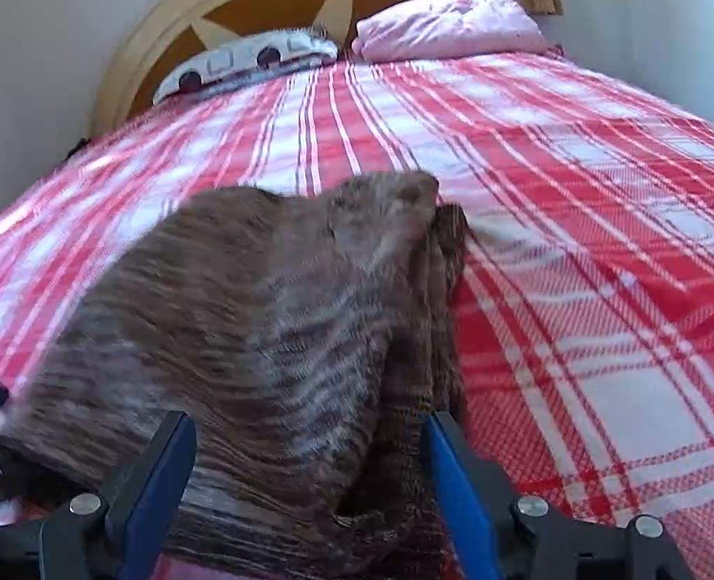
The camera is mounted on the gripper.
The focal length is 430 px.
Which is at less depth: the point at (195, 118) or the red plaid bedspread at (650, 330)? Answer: The red plaid bedspread at (650, 330)
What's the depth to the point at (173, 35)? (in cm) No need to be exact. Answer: Around 144cm
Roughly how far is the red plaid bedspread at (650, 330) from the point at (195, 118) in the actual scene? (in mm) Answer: Around 1083mm
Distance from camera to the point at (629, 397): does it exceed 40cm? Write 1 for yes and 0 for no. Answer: 0
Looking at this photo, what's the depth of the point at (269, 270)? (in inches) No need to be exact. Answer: Around 9in
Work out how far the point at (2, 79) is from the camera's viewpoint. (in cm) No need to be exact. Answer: Around 142cm
